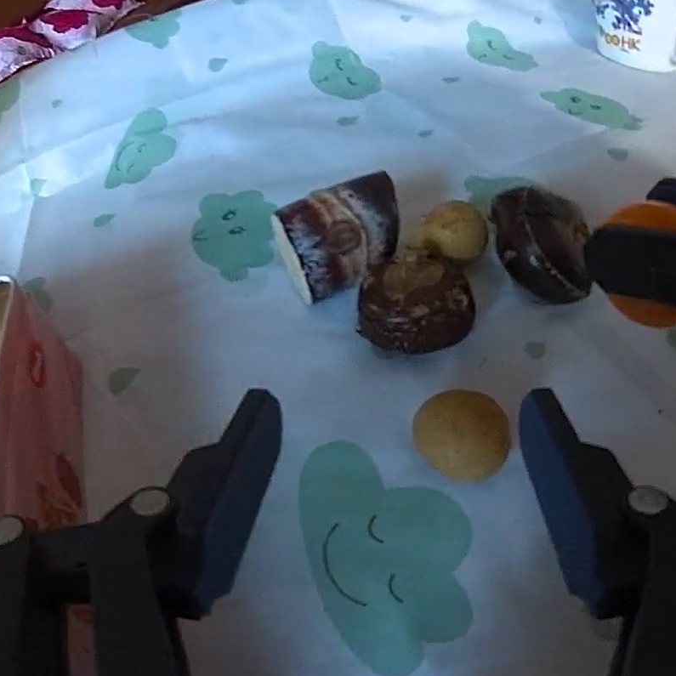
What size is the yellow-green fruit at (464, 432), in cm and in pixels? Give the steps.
True span ≈ 2.4 cm
Edge pixels: (431, 465), (495, 402)
Span in pixels = √((495 - 431)² + (465 - 402)²) = 90 px
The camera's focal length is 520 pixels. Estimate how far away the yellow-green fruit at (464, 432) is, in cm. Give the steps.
Depth = focal length · true span / span in pixels = 520 · 2.4 / 90 = 13.9 cm
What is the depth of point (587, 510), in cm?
7.1
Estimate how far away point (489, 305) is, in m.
0.18
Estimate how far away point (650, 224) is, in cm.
13.0
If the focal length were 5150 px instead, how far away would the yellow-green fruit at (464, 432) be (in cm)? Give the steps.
Depth = focal length · true span / span in pixels = 5150 · 2.4 / 90 = 137.3 cm
